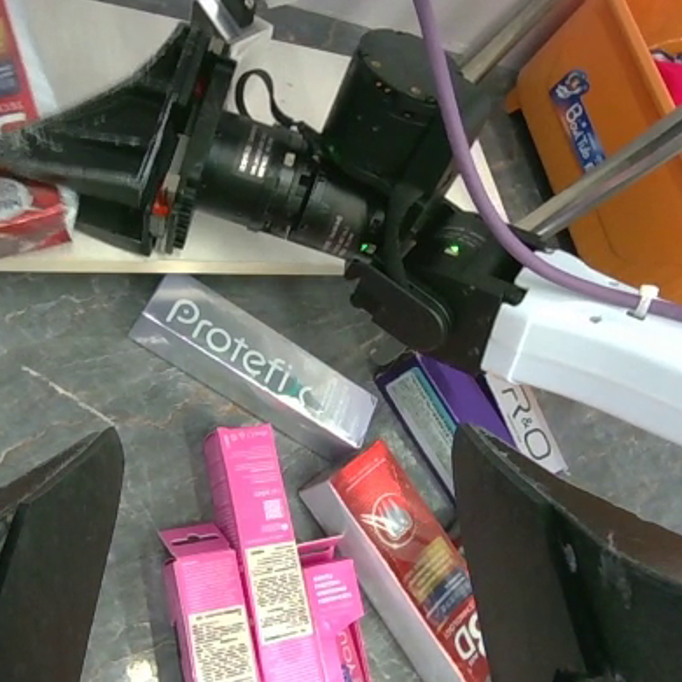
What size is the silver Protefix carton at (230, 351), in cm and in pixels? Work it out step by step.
Actual span ~ 16.6 cm
Edges: (151, 302), (364, 435)
Span in the image = sqrt((364 - 151)**2 + (435 - 302)**2) = 251 px
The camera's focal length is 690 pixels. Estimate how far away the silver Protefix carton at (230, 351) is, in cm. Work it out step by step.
Distance from the camera = focal length * actual span / span in the image = 690 * 16.6 / 251 = 45.6 cm
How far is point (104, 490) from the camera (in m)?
0.14
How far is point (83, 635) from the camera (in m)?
0.12
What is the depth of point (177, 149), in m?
0.34
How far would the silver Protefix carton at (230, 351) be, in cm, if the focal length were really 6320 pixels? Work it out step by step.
Distance from the camera = focal length * actual span / span in the image = 6320 * 16.6 / 251 = 418.0 cm
